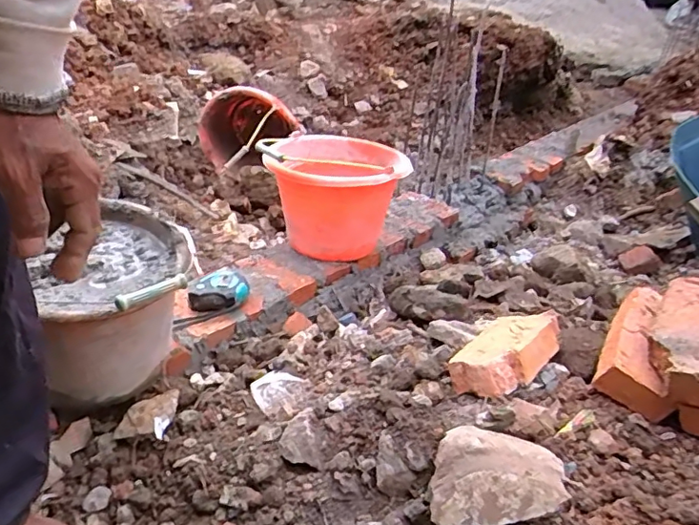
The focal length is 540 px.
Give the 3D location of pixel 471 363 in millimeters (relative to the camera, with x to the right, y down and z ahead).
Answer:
(135, 111, 597)

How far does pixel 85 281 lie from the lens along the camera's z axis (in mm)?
703

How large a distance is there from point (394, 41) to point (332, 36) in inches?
10.55

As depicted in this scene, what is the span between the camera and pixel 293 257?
3.573 feet

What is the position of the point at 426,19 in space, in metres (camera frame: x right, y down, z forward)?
(0.334, -1.051, 2.343)

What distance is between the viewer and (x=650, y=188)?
65.24 inches

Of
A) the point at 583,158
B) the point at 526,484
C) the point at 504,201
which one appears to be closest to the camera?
the point at 526,484

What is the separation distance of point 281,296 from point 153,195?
53.1 centimetres

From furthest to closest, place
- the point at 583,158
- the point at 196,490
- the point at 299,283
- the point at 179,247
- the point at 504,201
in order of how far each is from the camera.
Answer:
the point at 583,158 > the point at 504,201 > the point at 299,283 > the point at 179,247 > the point at 196,490

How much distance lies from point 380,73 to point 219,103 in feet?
2.780

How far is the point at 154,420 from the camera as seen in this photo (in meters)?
0.687

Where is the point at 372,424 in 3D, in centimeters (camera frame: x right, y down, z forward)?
(2.5, 17.7, 59.4)

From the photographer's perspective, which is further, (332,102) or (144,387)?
(332,102)

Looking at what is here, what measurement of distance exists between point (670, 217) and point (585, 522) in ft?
4.269

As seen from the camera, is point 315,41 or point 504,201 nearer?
point 504,201

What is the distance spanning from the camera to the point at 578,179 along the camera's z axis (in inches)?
69.84

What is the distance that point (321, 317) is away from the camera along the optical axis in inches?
35.67

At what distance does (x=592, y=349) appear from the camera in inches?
24.67

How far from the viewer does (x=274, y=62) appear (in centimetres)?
213.2

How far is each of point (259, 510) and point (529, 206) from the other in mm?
1308

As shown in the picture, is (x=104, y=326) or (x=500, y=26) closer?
(x=104, y=326)

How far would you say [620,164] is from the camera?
177.2 centimetres

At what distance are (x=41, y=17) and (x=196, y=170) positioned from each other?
4.263 ft
